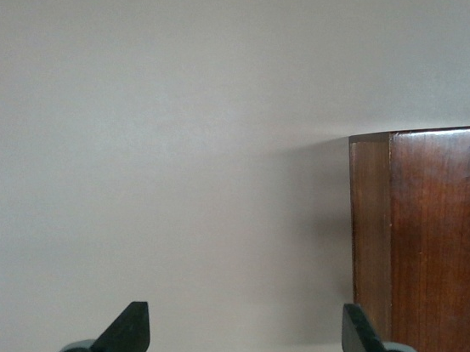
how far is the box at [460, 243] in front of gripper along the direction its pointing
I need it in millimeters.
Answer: 247 millimeters
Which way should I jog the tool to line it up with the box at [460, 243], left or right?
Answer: right
